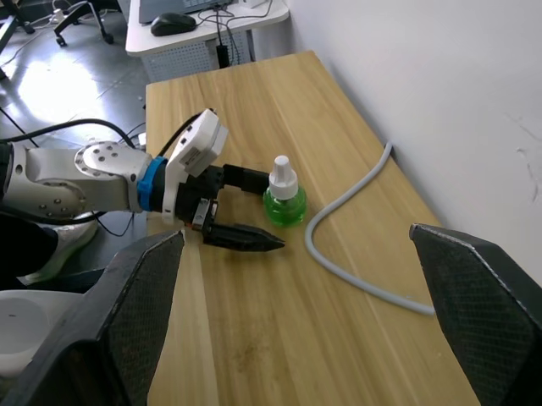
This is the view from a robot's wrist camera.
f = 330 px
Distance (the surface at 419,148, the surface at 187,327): 0.297 meters
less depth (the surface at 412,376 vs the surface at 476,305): the surface at 476,305
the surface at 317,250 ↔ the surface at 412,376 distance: 0.129 meters
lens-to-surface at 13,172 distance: 0.269 meters
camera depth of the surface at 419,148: 0.357 meters
